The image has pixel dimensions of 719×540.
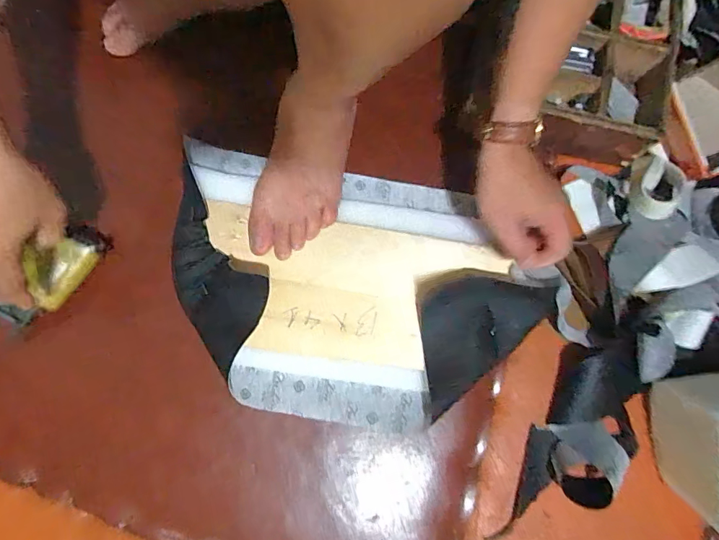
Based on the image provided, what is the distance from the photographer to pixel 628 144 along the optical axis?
546 mm

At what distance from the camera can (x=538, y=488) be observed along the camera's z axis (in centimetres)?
50.6

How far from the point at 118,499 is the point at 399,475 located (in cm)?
30.5

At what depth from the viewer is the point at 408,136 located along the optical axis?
0.66 m

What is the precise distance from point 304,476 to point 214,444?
0.11m

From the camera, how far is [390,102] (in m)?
0.67

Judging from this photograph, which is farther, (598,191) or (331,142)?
(598,191)

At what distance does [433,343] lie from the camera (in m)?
0.50

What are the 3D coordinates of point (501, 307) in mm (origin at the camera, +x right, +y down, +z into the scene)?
(159, 42, 502)

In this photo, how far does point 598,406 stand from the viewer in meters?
0.50

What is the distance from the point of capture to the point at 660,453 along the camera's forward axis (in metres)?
0.50

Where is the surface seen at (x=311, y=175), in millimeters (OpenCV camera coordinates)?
(-54, -106, 501)

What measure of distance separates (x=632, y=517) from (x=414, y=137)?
0.55 metres

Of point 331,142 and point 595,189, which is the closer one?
point 331,142

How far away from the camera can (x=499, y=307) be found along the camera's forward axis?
501 millimetres

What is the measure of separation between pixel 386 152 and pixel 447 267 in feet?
0.83

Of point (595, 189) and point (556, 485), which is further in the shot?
point (595, 189)

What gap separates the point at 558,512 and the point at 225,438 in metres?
0.38

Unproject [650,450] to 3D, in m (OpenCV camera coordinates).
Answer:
(0.332, 0.206, 0.510)

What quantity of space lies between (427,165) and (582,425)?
391 mm

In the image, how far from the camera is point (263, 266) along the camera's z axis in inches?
20.47
